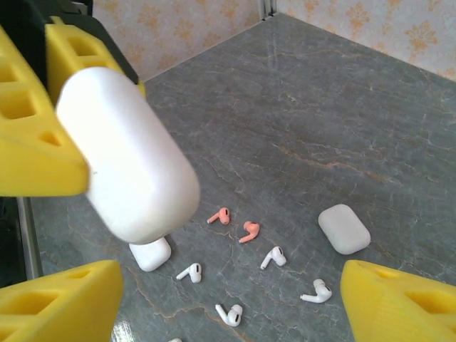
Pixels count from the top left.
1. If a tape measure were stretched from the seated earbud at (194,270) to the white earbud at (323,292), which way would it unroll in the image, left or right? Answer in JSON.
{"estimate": "right"}
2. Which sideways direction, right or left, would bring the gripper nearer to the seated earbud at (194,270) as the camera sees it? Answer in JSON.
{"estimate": "left"}
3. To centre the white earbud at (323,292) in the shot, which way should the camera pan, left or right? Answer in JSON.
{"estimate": "right"}
